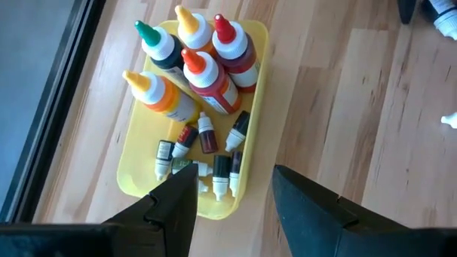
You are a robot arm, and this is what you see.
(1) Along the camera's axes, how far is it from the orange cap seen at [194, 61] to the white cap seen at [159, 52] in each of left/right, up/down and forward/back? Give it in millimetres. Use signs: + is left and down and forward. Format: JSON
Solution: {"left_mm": 36, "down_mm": -19, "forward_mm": 34}
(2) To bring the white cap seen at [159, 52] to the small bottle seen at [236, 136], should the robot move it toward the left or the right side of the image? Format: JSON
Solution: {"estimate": "right"}
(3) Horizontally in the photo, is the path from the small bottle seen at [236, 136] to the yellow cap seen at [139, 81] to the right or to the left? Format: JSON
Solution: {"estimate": "left"}
